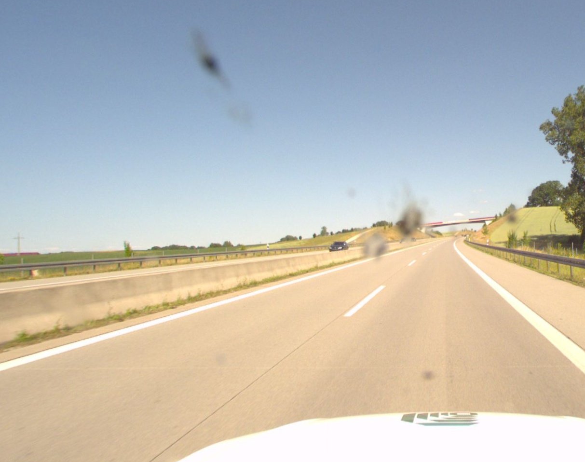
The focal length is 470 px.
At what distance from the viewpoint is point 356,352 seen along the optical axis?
6331mm

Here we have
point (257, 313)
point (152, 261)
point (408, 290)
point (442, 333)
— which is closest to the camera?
point (442, 333)

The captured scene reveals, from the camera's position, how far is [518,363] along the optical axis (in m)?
5.09

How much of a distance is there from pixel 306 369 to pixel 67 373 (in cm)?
284

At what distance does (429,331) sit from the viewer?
24.2ft

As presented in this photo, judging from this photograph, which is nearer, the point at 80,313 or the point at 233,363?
the point at 233,363

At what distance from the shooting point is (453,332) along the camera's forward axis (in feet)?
23.4

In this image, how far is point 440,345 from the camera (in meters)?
6.35

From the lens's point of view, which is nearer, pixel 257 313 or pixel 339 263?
pixel 257 313

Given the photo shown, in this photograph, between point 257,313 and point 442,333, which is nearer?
point 442,333

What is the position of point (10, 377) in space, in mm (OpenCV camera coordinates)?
(-3042, 1668, 6558)

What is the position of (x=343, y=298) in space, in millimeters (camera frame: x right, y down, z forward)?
(1392, 1744, 12340)

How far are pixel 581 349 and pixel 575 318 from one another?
2601 mm

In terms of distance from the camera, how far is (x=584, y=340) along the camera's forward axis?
19.3 ft

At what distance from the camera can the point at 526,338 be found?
629 centimetres

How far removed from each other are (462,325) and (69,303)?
707cm

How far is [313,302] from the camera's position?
39.1 feet

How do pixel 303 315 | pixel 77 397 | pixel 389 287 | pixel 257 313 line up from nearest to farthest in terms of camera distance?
pixel 77 397, pixel 303 315, pixel 257 313, pixel 389 287

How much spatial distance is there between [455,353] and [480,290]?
765 cm

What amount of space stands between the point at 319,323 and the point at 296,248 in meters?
55.0

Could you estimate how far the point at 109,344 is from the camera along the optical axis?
8.19 metres

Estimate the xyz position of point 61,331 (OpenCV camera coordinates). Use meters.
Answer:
(-3.64, 1.69, 9.38)

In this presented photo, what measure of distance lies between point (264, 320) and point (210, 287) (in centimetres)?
532
